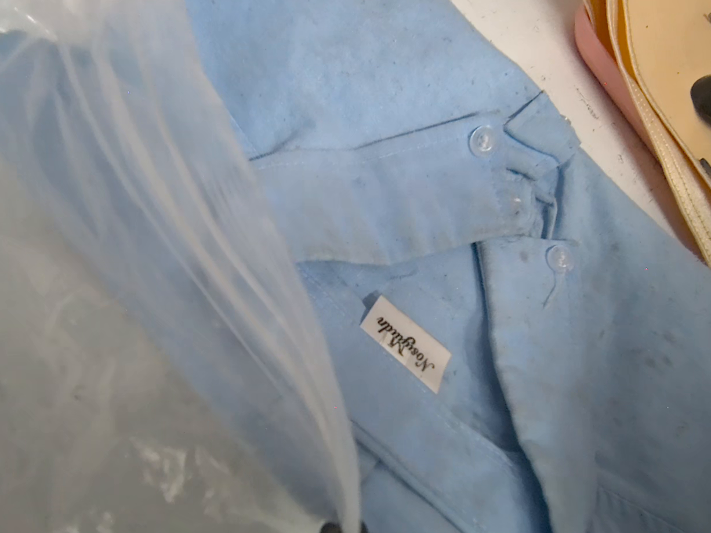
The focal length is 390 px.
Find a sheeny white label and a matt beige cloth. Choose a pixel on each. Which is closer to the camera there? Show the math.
Sheeny white label: pixel (413, 346), depth ~ 14.1 cm
Matt beige cloth: pixel (649, 13), depth ~ 23.9 cm
Depths: 14.1 < 23.9
Answer: sheeny white label
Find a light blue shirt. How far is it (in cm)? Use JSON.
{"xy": [556, 481], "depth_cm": 13.5}
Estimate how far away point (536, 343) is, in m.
0.146
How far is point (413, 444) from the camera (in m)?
0.132
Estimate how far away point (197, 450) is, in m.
0.126
